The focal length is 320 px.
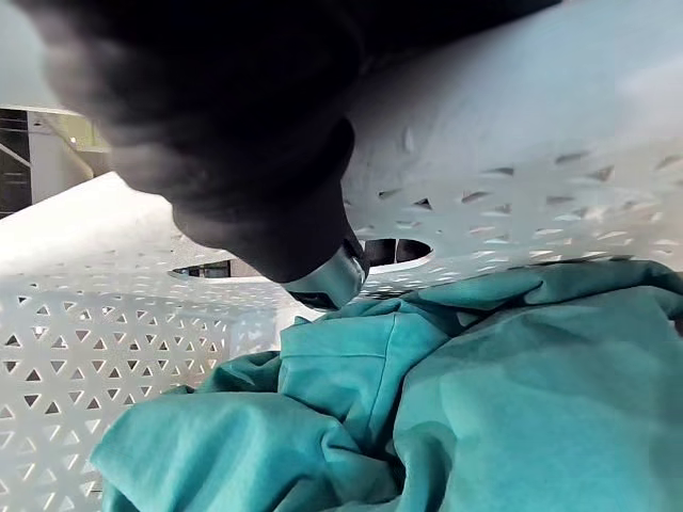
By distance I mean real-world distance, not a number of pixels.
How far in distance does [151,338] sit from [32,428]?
0.233ft

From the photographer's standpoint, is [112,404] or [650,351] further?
[112,404]

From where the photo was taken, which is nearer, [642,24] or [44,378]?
[642,24]

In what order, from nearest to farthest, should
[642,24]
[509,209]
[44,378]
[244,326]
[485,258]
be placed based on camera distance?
[642,24] → [509,209] → [485,258] → [44,378] → [244,326]

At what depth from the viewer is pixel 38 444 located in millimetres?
156

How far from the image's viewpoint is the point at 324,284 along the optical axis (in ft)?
0.249

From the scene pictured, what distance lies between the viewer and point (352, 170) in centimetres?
6.8

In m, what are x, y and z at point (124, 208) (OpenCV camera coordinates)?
(-0.052, -0.015, 0.081)

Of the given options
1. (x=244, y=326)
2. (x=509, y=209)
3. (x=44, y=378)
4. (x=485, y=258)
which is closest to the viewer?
(x=509, y=209)

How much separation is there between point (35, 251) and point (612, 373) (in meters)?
0.185

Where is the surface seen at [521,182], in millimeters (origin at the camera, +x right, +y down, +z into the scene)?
(39, -18, 67)

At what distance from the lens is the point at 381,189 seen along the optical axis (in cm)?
7.3

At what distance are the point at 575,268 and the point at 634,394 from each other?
1.75 inches

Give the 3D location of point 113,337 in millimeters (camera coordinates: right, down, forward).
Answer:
(-130, 42, 192)

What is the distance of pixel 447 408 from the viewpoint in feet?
0.329

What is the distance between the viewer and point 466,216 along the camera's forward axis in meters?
0.082

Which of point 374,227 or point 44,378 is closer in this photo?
point 374,227

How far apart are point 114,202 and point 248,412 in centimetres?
8.4

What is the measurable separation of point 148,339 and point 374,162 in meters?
0.205

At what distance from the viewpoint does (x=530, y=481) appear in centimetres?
8.2

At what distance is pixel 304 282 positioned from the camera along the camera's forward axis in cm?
7.3

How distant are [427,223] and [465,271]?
53mm

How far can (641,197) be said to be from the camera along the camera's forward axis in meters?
0.072
